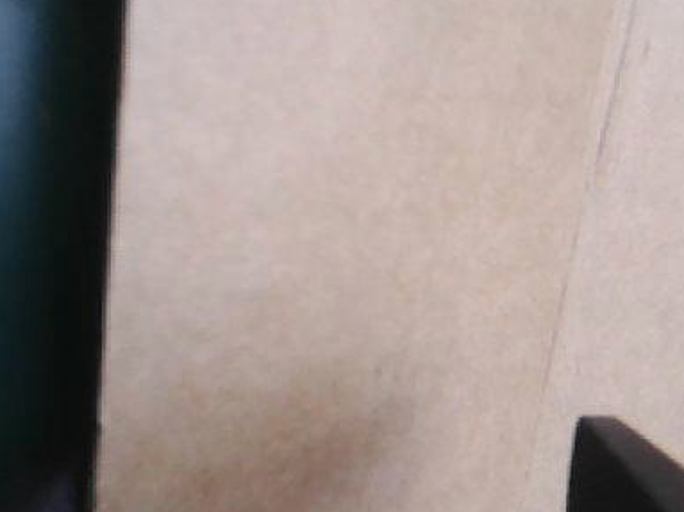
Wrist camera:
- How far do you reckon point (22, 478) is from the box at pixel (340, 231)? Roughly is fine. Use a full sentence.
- The straight-line distance between point (22, 478) and the box at pixel (340, 231) is 5 cm.
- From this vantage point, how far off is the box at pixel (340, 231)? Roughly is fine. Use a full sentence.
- The picture puts the box at pixel (340, 231) at a depth of 12 cm.
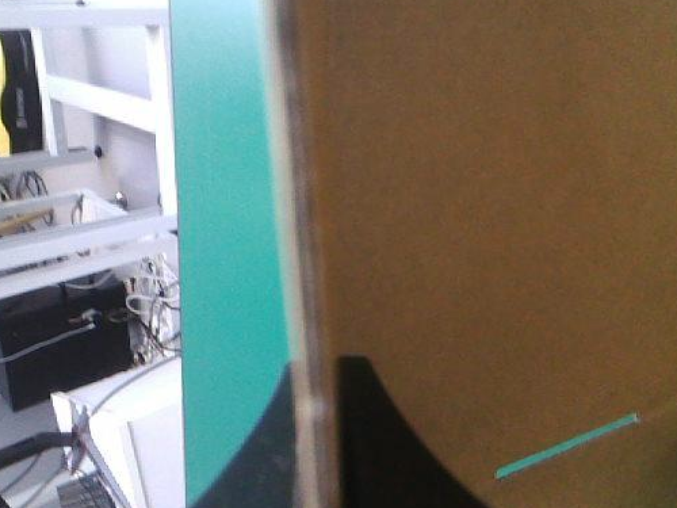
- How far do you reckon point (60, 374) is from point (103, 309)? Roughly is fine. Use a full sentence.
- The straight-line distance between point (60, 374) and point (103, 309) is 28 cm.
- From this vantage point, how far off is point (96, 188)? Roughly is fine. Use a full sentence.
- The picture puts point (96, 188) at a depth of 255 cm.
